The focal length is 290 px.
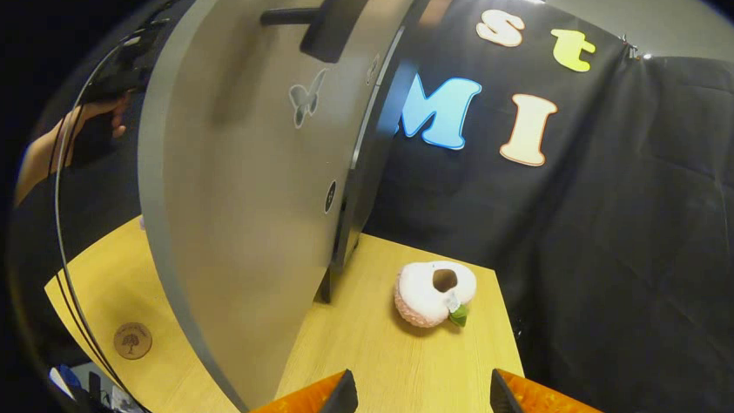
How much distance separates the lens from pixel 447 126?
0.846 m

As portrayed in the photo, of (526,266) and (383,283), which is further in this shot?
(526,266)

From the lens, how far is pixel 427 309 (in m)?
0.447

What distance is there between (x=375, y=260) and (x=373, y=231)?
26.1 cm

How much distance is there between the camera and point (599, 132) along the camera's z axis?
700mm

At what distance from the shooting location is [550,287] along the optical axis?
0.713m

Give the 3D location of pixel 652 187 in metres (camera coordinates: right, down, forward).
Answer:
(0.775, -0.115, 0.469)

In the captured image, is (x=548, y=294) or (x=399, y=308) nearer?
(x=399, y=308)

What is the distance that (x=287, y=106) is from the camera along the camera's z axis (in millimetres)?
146

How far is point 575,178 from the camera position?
754 mm

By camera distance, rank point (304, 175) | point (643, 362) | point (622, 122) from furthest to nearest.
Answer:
point (622, 122) → point (643, 362) → point (304, 175)

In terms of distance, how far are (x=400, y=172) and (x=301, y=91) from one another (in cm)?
74.5

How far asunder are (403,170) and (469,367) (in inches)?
26.40

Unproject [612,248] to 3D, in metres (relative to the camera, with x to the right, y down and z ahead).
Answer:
(0.680, 0.103, 0.548)

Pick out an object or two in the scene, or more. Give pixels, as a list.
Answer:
- round wooden coaster (132,340)
- grey cabinet door (249,211)

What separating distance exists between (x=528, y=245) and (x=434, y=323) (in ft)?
1.973

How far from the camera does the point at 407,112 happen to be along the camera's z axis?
33.89 inches

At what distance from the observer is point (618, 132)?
62.5cm
